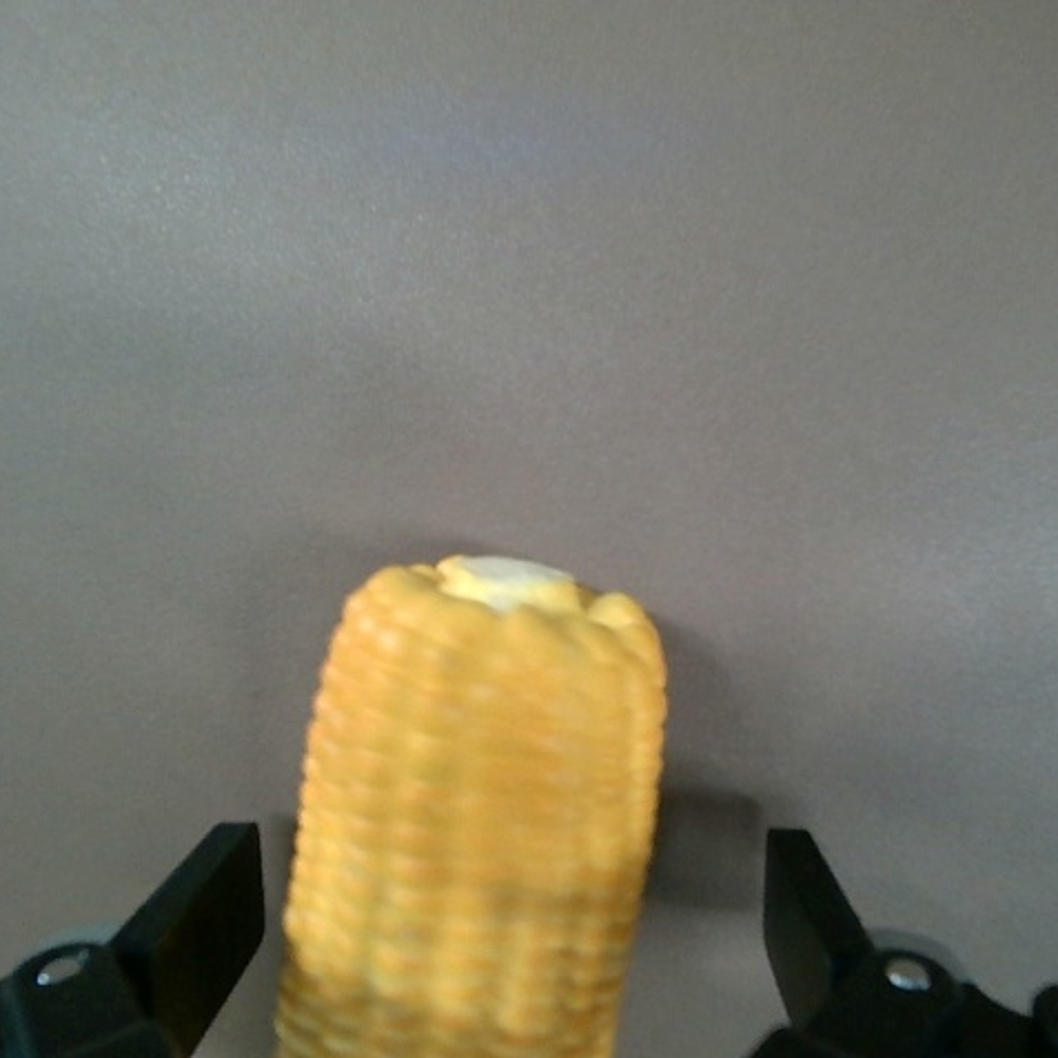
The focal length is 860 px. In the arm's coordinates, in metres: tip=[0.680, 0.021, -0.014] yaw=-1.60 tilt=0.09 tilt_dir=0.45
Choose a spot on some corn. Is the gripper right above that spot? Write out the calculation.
Corn: at (480, 799)
Going straight down, the gripper lands at: (521, 848)
Error right in the image ~ 0.000 m
Error up in the image ~ 0.026 m
Image right, in the arm's axes = (cos(yaw), sin(yaw)) = (cos(-1.60), sin(-1.60)) = (-0.029, -1.000)
Image up, in the arm's axes = (-sin(yaw), cos(yaw)) = (1.000, -0.029)
Move = error right * image right + error up * image up = 0.000 * (-0.029, -1.000) + 0.026 * (1.000, -0.029) = (0.026, -0.001) m
Goal = tip + move = (0.680, 0.021) + (0.026, -0.001) = (0.706, 0.020) m
Distance to move = sqrt(0.026**2 + (-0.001)**2) = 0.026 m
Lined up (within 0.02 m)? 0.026 >= 0.02, so no
